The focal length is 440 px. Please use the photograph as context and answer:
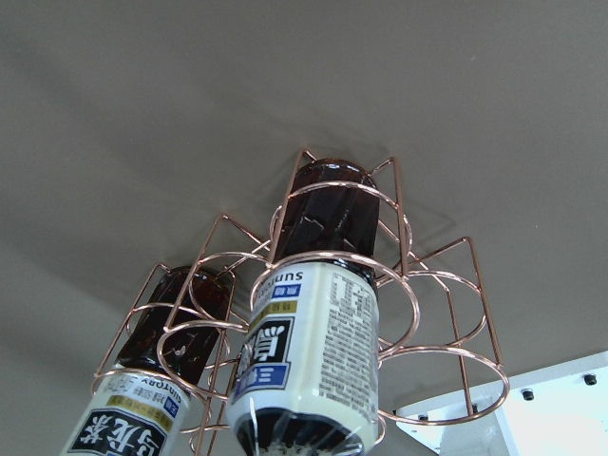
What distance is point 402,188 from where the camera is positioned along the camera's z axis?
1.011 ft

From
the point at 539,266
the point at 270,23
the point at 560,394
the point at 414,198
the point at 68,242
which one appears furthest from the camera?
the point at 560,394

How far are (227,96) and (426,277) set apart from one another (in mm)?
216

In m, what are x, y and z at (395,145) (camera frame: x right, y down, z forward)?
(0.059, -0.053, 0.285)

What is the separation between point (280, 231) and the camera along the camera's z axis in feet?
0.75

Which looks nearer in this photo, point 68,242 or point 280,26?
point 280,26

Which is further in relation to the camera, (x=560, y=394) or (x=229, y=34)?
(x=560, y=394)

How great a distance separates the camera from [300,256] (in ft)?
0.67

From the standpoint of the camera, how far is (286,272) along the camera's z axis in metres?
0.20

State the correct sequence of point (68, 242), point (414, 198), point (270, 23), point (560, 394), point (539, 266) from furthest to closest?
point (560, 394)
point (68, 242)
point (539, 266)
point (414, 198)
point (270, 23)

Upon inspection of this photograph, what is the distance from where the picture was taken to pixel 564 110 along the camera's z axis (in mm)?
260

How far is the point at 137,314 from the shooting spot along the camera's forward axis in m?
0.44

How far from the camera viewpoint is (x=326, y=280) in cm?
19.3

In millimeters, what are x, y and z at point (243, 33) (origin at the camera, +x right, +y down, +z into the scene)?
(-34, -108, 246)

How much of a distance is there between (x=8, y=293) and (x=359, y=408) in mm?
417

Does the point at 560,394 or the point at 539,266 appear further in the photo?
the point at 560,394

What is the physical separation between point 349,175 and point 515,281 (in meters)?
0.19

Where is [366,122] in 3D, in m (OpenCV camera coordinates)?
(0.038, -0.066, 0.276)

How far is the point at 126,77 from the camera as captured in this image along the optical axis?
0.27 m

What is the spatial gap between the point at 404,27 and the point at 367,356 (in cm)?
17.3

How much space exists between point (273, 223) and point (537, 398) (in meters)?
0.32

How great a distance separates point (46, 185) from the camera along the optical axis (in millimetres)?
335

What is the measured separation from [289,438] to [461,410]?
15.05 inches
